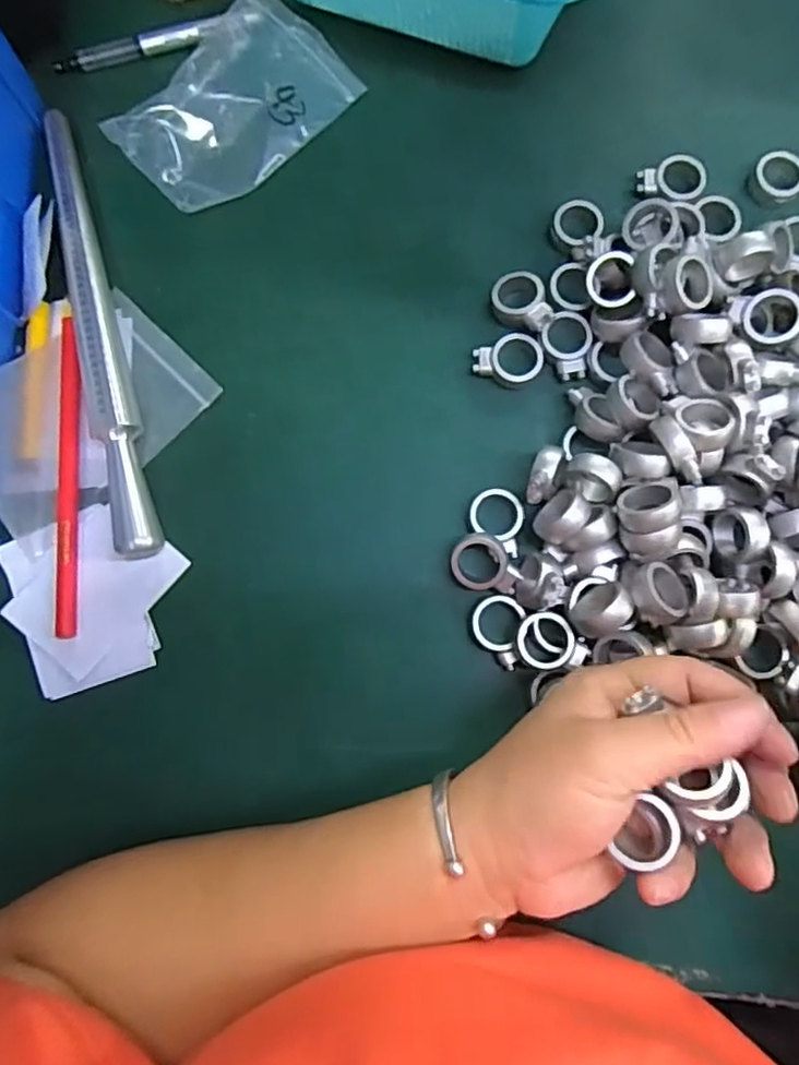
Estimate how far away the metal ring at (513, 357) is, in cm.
33.4
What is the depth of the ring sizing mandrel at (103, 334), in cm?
32.7
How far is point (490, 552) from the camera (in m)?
0.308
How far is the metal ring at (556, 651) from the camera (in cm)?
30.4
